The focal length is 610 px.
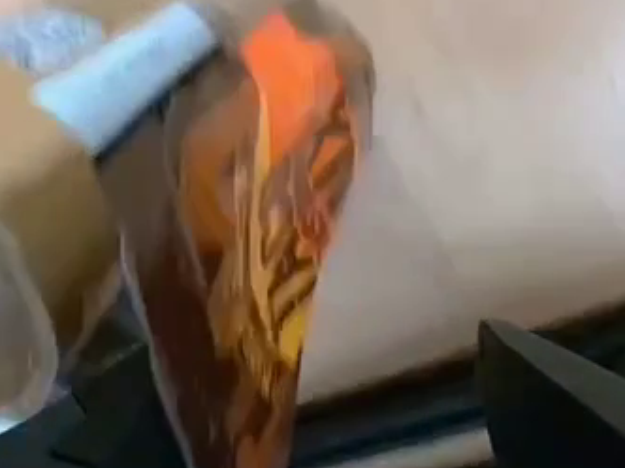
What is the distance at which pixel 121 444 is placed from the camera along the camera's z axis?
6.2 centimetres

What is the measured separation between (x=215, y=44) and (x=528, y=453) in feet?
0.373

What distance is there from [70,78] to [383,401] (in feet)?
0.538

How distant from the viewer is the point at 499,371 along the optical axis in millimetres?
95

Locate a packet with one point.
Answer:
[253, 301]

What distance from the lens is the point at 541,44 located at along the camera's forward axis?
15.7 centimetres

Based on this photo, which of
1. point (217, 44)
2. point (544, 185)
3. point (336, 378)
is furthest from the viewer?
point (336, 378)

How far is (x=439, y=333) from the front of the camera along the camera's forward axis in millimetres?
210

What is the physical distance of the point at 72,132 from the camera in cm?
9.3

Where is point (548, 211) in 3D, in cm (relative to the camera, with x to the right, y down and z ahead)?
(6.8, -0.7, 18.0)

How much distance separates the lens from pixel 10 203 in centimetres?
7.9

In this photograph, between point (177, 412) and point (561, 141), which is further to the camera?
point (561, 141)

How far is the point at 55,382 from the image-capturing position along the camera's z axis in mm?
92

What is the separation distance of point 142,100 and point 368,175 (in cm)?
8.6

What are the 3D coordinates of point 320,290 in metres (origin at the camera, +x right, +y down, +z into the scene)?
(0.003, 0.019, 0.210)

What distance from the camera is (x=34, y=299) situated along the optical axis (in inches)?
3.27

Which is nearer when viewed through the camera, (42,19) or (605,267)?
(42,19)

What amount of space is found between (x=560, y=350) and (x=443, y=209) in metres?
0.099
